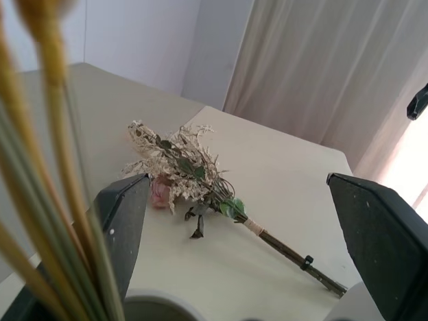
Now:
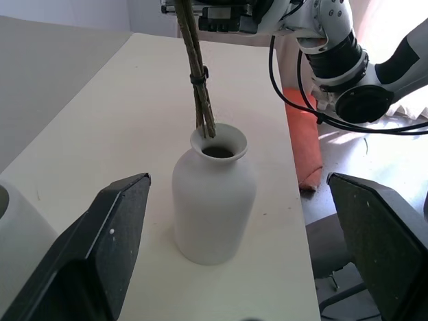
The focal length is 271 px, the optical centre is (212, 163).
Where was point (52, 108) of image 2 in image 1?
[125, 163]
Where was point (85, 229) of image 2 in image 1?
on the gripper
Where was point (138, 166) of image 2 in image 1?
[224, 262]
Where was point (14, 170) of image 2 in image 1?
hidden
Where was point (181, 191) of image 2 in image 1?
out of view
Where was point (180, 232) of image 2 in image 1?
out of view
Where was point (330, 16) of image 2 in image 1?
out of view
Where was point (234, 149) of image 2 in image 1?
out of view
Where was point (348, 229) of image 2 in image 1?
on the gripper
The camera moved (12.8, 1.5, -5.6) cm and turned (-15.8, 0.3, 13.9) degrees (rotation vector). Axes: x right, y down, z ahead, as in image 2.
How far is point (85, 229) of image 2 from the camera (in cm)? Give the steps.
In image 1: it moves with the camera, so can't triangulate
Depth by eye ≈ 6.4 cm
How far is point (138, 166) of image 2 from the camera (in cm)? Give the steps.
In image 1: (224, 262)
Lens distortion: small
Corrected for the turn = (224, 262) rotated by (15.8, -0.3, -13.9) degrees = (235, 179)
Disparity in x = 235 - 138 = 97 px
Pixels from centre = 235 - 212 = 23 px
Depth = (focal length × move right - pixels from centre × move ahead) / disparity = (271 × 12.8 - 23 × (-5.6)) / 97 = (3468.8 - (-128.8)) / 97 = 3597.6 / 97 = 37.1 cm
